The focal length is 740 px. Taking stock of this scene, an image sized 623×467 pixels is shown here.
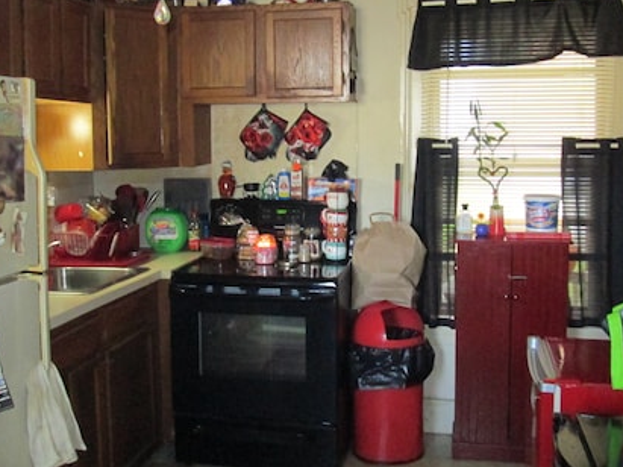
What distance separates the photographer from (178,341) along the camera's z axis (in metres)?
3.36

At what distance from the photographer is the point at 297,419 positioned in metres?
3.28

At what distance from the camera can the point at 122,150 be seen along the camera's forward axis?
135 inches

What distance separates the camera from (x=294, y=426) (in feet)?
10.8

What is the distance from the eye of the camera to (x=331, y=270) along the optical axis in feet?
11.1

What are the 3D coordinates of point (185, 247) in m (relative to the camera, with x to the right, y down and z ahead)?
(-0.66, 0.07, 3.91)

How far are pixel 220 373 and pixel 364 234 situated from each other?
0.93 m

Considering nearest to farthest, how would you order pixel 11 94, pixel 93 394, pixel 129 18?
pixel 11 94 → pixel 93 394 → pixel 129 18

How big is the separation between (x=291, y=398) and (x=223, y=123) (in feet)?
4.95

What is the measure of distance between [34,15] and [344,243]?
1.72 m

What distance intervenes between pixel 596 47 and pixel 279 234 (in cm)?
176

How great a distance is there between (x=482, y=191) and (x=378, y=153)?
0.56m

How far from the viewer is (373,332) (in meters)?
3.36

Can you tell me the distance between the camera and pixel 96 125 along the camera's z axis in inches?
132

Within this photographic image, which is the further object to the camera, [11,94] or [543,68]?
[543,68]

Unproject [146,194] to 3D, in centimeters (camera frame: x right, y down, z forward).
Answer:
(-89, -21, 399)

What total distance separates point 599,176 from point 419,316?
1.09 meters

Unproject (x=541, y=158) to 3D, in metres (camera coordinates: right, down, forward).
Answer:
(1.13, -0.37, 3.67)

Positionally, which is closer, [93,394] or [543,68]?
[93,394]

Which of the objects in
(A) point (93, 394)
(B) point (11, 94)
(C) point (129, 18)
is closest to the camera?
(B) point (11, 94)

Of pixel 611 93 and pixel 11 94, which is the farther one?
pixel 611 93

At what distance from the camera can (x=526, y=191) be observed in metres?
3.71

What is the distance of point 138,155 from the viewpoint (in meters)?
3.52
